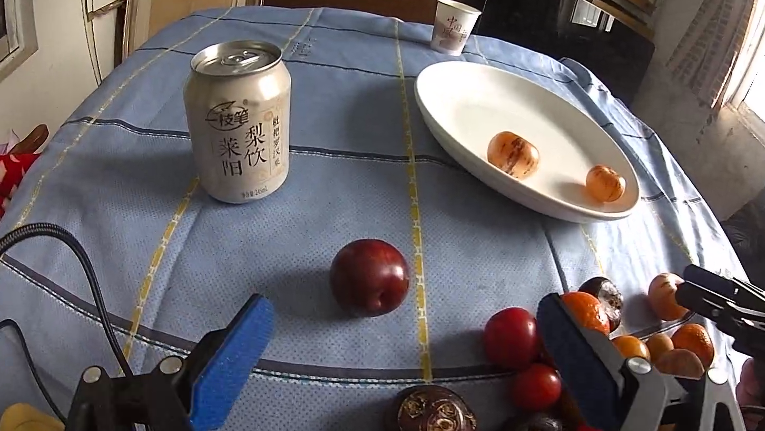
- the dark red plum grip opening: 0.039 m
- far object the paper cup vs the plate: the paper cup
- distant one of the drink can, the brown round fruit: the drink can
